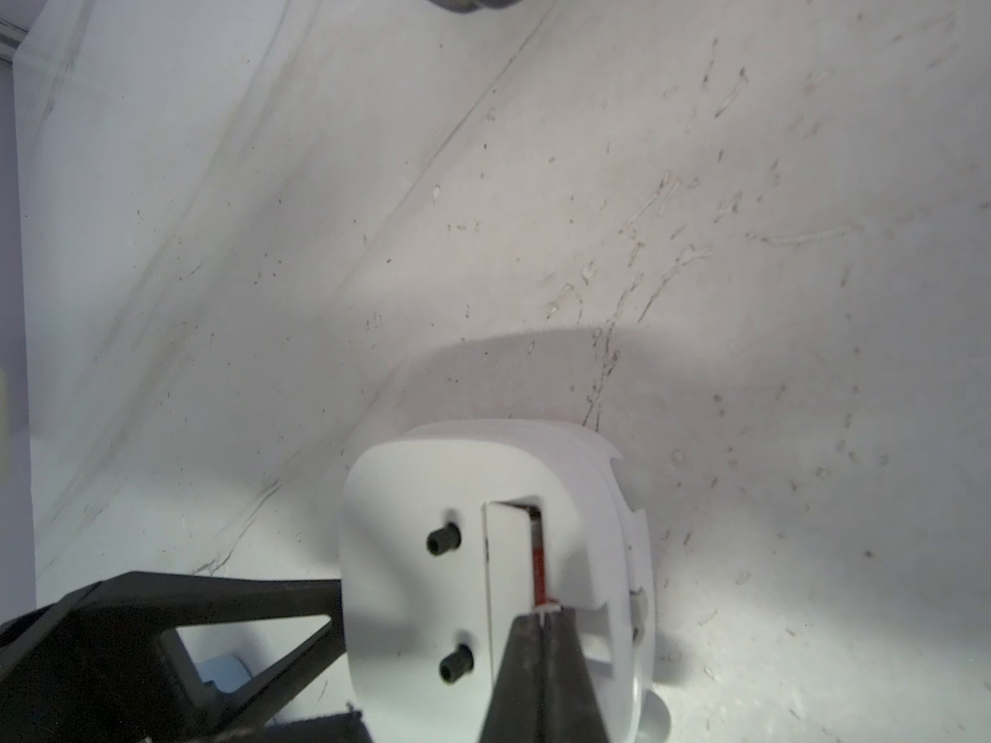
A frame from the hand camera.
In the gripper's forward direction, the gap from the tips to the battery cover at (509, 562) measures 0.6 inches.
